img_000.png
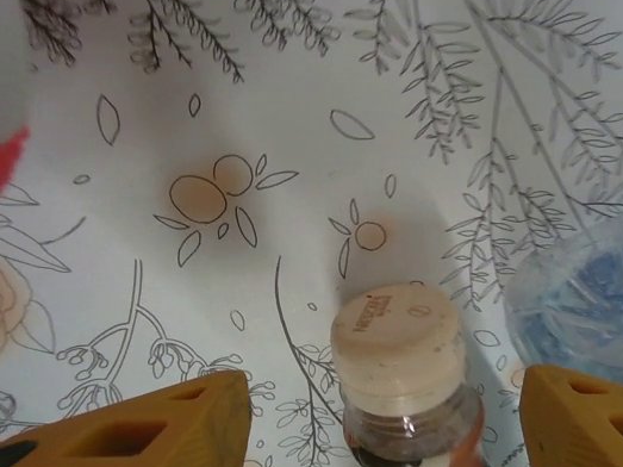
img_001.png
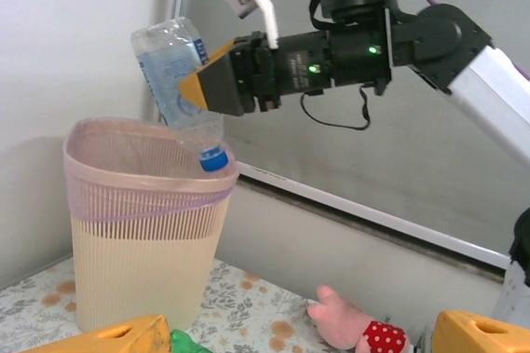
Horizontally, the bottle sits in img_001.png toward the left.
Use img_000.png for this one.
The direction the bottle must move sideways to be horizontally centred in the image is left.
